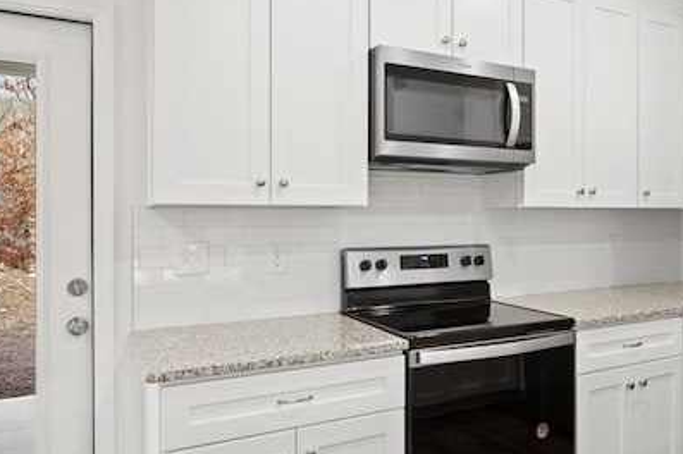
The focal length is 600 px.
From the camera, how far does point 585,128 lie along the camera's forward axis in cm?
274

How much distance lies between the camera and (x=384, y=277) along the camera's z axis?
2566 mm

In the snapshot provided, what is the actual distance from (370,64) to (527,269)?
139cm

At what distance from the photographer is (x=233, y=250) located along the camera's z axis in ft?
7.89

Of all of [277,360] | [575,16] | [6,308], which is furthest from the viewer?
[575,16]

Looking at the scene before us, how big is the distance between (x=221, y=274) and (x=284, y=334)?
0.41 m

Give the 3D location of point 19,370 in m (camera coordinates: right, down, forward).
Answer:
(-1.10, 0.50, 2.24)

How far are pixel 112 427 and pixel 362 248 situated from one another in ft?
3.73

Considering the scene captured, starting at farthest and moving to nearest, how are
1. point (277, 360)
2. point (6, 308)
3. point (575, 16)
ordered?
point (575, 16) → point (6, 308) → point (277, 360)

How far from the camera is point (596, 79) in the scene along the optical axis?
9.03 feet

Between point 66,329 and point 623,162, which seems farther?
point 623,162

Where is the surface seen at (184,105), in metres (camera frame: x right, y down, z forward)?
(-0.50, -0.40, 2.03)

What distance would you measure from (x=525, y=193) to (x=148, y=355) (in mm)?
1657

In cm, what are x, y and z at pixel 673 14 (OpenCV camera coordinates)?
(174, -112, 294)

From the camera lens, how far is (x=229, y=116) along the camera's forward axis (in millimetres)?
2081

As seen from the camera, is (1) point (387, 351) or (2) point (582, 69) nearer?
(1) point (387, 351)

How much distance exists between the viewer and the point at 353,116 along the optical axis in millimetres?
2234

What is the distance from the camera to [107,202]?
88.9 inches

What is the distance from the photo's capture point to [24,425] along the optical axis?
7.38 feet

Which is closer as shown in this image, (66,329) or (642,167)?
(66,329)

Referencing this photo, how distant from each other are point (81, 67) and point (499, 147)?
5.21ft

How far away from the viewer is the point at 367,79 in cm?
225

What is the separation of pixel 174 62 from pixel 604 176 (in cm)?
200
